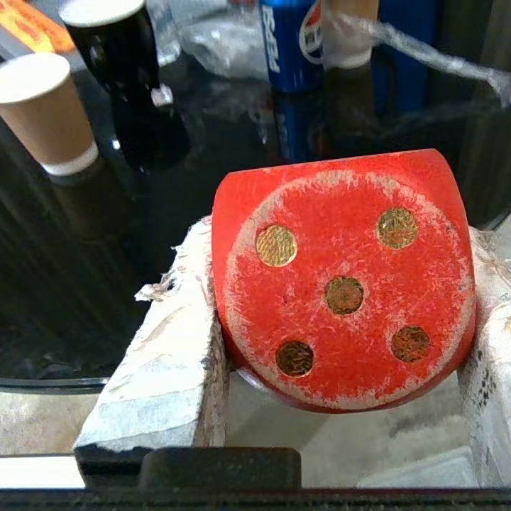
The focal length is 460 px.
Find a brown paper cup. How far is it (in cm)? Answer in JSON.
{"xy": [28, 87], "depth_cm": 40.7}
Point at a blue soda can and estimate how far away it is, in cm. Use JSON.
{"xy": [286, 59], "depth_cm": 50.1}
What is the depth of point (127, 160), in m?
0.480
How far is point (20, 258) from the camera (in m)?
0.403
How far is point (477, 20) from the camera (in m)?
0.606
